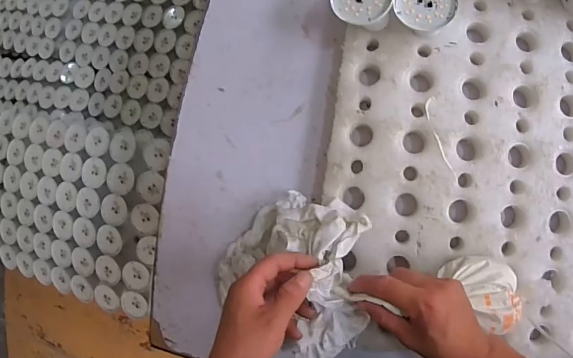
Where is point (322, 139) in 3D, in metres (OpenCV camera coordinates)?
(0.042, -0.047, 0.507)

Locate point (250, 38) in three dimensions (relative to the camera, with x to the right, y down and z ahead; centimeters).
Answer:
(-5.0, -17.7, 52.8)

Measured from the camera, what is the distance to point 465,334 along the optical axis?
1.052ft

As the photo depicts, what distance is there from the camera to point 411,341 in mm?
343

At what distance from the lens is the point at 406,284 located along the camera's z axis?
33.2 cm

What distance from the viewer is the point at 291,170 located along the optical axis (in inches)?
20.20

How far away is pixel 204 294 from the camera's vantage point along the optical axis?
20.69 inches

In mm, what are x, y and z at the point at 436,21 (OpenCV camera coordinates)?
(146, -161, 393)

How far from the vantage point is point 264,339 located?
32.0 centimetres

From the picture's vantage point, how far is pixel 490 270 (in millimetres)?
388

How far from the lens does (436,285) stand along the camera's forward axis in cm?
33.1

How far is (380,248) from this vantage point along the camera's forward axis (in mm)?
454
